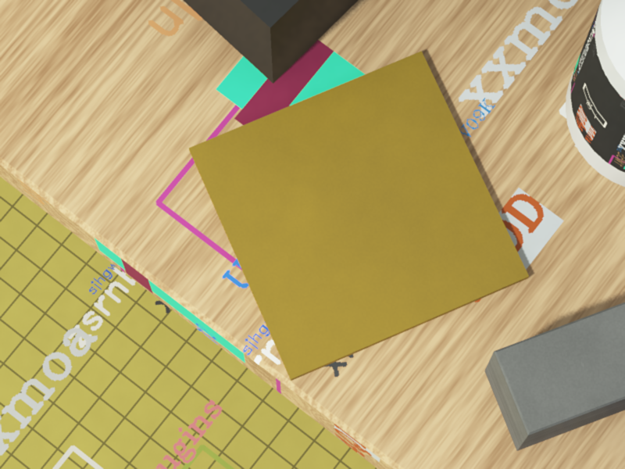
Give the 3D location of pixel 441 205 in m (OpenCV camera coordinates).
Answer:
(0.045, -0.010, 0.701)

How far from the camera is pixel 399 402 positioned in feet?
2.253

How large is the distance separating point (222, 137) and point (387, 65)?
0.213ft

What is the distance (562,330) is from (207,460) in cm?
66.6

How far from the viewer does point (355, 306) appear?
2.269 ft

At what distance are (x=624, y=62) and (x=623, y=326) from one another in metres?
0.091

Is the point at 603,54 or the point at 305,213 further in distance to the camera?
the point at 305,213

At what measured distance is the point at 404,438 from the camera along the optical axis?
0.684m

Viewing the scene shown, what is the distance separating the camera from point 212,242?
70.1cm

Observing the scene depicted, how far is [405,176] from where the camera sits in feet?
2.308

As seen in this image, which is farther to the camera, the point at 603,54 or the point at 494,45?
the point at 494,45

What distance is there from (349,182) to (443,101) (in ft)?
0.148

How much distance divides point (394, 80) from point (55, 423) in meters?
0.645

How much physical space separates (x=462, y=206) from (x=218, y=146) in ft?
0.291

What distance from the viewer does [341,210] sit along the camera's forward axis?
0.700m

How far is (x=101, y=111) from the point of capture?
2.337 feet

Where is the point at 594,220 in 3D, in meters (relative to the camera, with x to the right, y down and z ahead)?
(0.100, -0.005, 0.703)

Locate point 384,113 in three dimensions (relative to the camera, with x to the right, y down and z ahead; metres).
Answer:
(0.026, -0.043, 0.709)

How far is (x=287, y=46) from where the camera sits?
69.4 cm

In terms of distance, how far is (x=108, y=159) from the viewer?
708 millimetres
